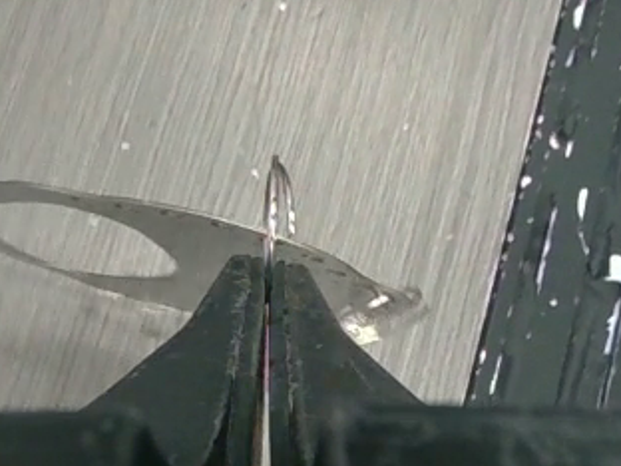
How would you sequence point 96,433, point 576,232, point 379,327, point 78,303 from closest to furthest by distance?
point 96,433 < point 78,303 < point 379,327 < point 576,232

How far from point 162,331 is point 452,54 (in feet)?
0.60

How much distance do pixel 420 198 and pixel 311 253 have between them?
0.194 feet

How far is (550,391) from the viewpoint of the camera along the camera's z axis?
0.39 metres

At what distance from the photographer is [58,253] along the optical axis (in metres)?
0.35

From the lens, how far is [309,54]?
0.38 meters

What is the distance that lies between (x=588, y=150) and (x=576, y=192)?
0.071 feet

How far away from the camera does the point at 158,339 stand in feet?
1.17

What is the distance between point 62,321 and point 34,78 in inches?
4.04

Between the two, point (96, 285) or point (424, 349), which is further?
point (424, 349)

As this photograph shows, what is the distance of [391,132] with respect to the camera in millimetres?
388

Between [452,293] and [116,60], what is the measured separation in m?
0.18

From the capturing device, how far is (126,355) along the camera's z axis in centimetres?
35.2

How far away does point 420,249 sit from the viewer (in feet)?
1.26

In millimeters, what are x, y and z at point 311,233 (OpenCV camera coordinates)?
(0, 0, 375)

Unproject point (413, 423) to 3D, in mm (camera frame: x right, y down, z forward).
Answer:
(4, 8, 35)

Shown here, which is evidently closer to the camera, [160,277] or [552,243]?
[160,277]

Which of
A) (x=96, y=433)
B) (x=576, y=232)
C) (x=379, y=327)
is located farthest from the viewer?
(x=576, y=232)

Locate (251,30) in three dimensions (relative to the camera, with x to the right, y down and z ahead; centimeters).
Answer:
(-2.7, -9.1, 37.9)

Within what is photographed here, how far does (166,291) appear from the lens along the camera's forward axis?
357 millimetres

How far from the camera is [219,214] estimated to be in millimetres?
367

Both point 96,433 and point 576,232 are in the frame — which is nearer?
point 96,433

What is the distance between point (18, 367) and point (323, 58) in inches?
7.27
